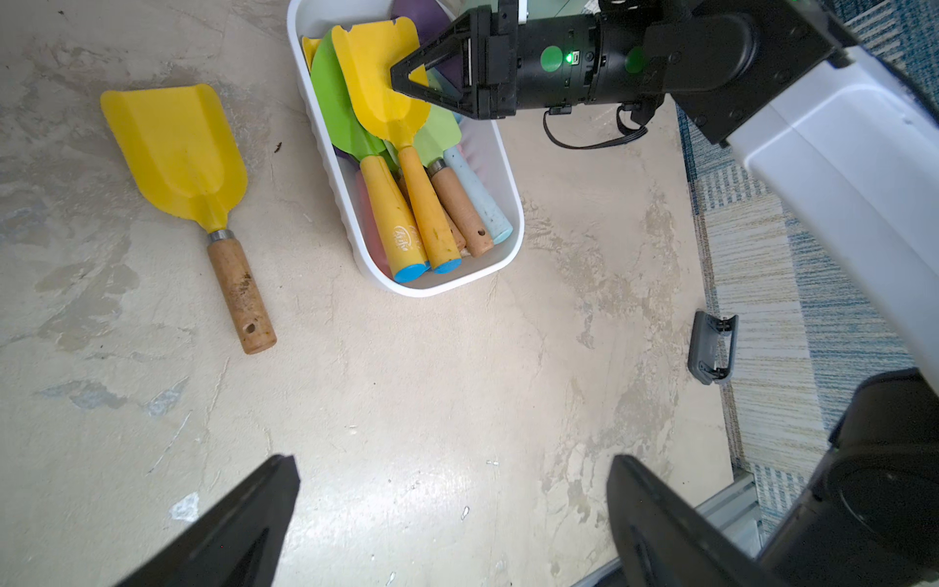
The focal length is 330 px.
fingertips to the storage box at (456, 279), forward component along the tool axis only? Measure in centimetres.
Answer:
18.4 centimetres.
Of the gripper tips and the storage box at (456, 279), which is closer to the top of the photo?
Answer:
The storage box at (456, 279).
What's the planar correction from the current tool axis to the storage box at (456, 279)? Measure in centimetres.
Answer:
Right 0.2 centimetres; down 3.2 centimetres.
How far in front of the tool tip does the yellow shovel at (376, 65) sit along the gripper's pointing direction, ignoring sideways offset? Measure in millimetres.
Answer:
247 millimetres.
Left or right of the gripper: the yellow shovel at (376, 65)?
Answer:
Left.
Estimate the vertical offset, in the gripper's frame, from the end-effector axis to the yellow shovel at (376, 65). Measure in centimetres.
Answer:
Up 11.6 centimetres.
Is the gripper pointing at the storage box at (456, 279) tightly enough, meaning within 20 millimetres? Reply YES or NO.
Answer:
NO.
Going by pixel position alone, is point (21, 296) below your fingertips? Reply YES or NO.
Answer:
NO.
